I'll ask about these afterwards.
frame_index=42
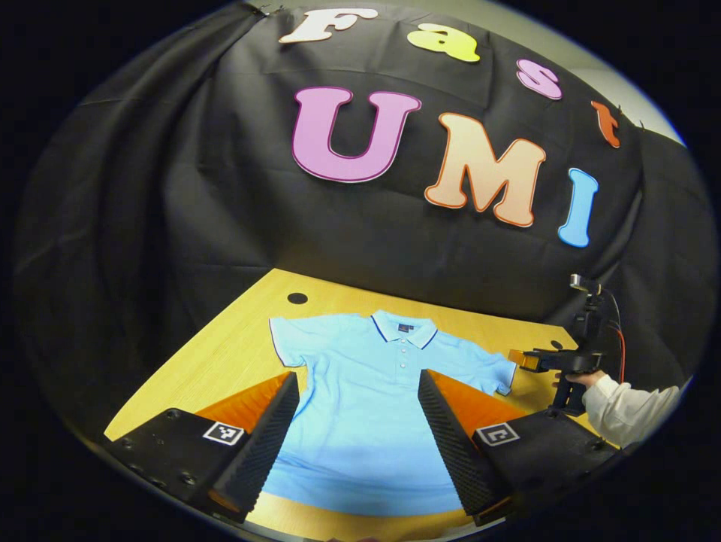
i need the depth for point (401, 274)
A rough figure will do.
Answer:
The camera is 64 centimeters from point (401, 274).
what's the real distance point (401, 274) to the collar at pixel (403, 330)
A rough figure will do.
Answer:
approx 19 centimeters
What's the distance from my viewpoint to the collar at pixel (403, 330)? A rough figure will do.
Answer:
It's about 52 centimeters away.
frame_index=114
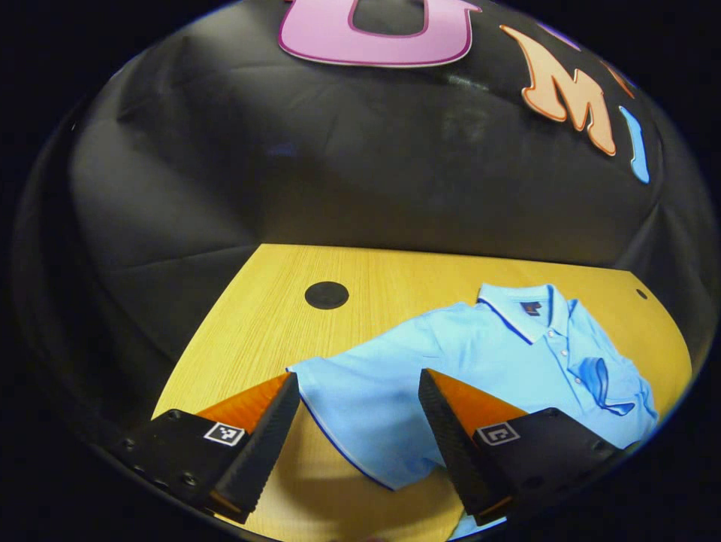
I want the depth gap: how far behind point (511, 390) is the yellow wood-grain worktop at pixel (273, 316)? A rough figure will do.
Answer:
It's 7 centimeters deeper.
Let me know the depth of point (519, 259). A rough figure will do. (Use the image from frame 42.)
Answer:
About 57 centimeters.
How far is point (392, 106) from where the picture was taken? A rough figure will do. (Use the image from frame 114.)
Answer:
Maybe 24 centimeters.
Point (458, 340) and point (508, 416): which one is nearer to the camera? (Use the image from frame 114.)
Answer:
Point (508, 416) is closest.
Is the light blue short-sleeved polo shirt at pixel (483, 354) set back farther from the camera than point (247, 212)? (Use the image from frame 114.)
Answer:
No
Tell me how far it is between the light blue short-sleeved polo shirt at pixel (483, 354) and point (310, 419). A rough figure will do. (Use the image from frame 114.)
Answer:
Looks like 16 centimeters.
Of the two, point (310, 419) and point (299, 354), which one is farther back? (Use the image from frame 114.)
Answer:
It would be point (299, 354).
